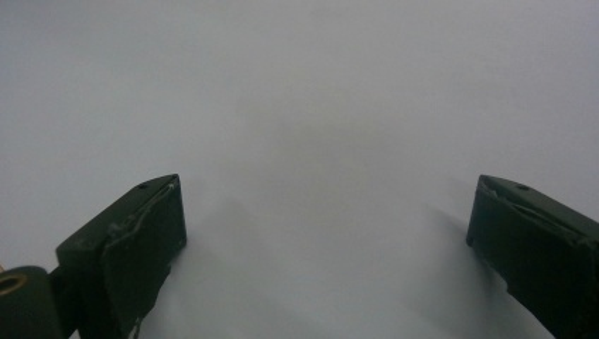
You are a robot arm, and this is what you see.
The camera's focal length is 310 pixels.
(1) From the camera, how far is point (238, 98)? Tell me briefly.
Solution: Looking through the camera, point (238, 98) is about 14 cm away.
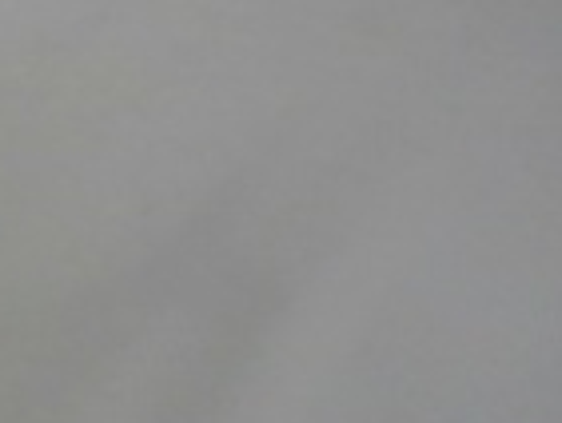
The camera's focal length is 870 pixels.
(2) From the camera, how far is point (436, 245)? Tell me briefly.
Solution: Looking through the camera, point (436, 245) is about 26 cm away.
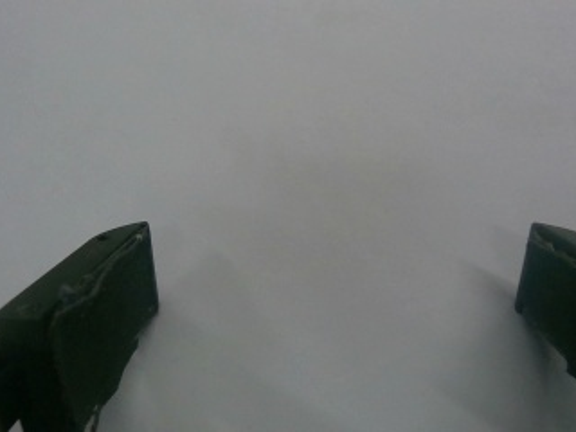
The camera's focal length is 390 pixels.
(3) From the camera, how far is point (99, 279)? Tell me briefly.
Solution: Looking through the camera, point (99, 279) is about 7 cm away.
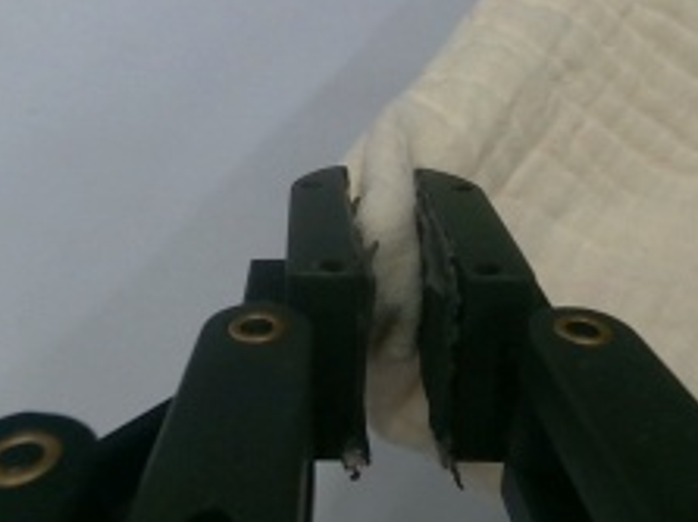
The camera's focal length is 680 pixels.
(4) From the camera, how far is point (558, 14)? Tell me briefly.
Solution: Looking through the camera, point (558, 14) is about 14 cm away.
